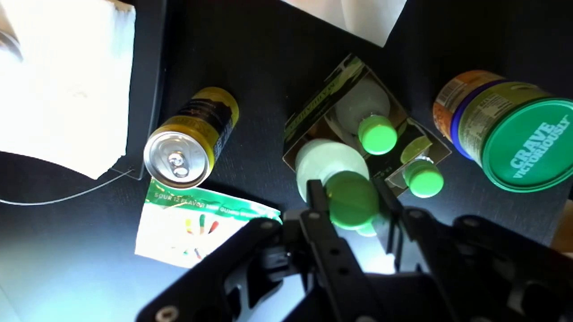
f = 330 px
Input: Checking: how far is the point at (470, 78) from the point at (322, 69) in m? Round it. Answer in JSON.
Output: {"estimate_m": 0.16}
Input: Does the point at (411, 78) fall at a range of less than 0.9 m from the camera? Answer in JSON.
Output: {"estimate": true}
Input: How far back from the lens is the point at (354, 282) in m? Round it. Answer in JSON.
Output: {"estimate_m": 0.08}
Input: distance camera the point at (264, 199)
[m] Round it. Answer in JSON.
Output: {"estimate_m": 0.46}
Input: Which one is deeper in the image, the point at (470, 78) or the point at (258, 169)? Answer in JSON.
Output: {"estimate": "point at (258, 169)"}
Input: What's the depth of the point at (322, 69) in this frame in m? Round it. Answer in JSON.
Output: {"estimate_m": 0.38}
